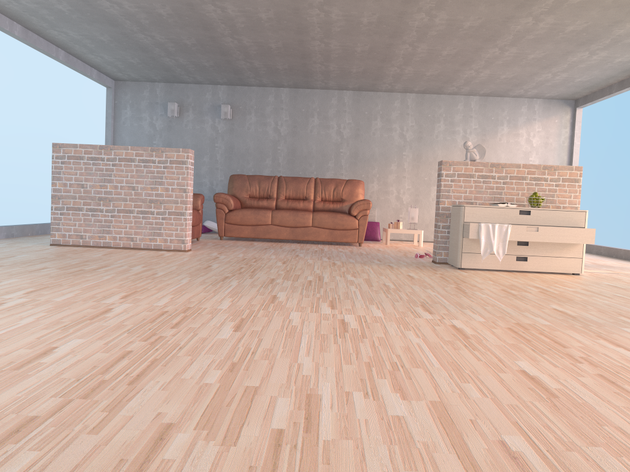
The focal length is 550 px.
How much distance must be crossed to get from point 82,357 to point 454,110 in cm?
826

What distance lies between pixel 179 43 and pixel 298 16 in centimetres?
192

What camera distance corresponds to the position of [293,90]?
9.10 meters

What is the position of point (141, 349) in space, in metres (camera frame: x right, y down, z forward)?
(-0.62, 0.41, 1.96)

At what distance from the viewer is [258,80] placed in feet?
28.4

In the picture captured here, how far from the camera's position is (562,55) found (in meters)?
6.55

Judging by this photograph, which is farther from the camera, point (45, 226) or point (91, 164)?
point (45, 226)

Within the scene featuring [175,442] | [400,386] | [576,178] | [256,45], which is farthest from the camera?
[256,45]

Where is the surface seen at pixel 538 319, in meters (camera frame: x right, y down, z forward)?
(1.18, 0.44, 2.87)

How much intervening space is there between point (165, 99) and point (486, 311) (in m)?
7.54

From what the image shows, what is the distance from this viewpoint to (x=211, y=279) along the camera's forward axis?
3.74m

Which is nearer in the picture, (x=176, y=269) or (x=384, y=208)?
(x=176, y=269)

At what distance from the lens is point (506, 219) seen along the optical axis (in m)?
5.08

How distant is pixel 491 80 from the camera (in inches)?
313

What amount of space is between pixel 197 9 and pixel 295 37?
1.24 m

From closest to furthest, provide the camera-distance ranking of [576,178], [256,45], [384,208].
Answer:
[576,178] → [256,45] → [384,208]

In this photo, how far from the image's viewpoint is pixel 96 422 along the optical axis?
1312mm

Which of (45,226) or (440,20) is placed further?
(45,226)

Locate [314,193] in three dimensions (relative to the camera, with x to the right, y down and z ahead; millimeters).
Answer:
(-5, -641, 8178)

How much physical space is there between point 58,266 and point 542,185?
14.8 ft

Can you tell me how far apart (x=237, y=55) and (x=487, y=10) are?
11.0ft

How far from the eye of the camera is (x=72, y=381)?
159cm

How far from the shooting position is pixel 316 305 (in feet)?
9.72
